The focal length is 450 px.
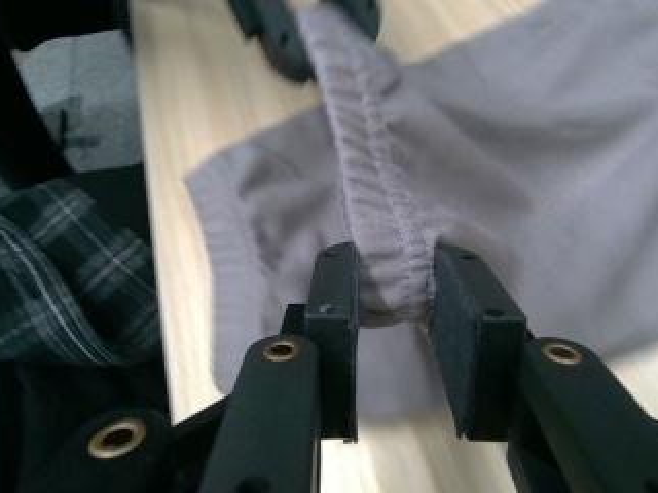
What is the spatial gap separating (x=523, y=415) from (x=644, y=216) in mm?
149

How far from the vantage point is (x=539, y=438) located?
0.216 ft

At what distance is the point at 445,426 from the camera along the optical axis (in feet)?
0.501

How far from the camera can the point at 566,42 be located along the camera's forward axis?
0.227 metres

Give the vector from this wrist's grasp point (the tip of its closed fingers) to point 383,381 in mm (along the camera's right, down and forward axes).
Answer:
(5, 42, 49)

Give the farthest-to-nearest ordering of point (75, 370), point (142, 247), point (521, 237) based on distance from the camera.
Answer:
point (142, 247)
point (75, 370)
point (521, 237)

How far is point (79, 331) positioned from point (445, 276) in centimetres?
23.5

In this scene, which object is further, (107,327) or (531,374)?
(107,327)

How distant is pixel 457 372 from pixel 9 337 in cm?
26.3

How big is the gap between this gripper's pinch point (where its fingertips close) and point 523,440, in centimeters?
5.2

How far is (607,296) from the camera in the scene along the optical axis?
0.537ft

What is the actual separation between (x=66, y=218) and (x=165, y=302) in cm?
15.2

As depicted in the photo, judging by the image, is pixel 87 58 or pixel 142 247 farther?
pixel 87 58

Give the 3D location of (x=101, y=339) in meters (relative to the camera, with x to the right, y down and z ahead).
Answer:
(-0.130, 0.054, 0.262)

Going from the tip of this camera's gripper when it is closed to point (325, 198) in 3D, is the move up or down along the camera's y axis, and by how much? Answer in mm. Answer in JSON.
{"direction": "up", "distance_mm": 29}

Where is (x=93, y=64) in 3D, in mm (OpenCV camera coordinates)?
(-760, -590, 1478)

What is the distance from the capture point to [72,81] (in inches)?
57.19

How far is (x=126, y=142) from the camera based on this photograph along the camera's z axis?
4.158 feet

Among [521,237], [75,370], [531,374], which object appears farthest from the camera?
[75,370]

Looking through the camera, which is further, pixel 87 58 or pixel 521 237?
pixel 87 58

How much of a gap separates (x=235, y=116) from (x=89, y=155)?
3.957 ft

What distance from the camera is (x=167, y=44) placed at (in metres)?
0.291

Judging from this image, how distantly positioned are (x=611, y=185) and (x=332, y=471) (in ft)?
0.528

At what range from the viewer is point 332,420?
2.87 inches

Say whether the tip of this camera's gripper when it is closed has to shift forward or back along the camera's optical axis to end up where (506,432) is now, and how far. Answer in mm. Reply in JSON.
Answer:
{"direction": "back", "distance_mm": 37}

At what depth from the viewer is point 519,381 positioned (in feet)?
0.230

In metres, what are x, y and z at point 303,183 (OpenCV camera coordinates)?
(-0.012, -0.030, 0.212)
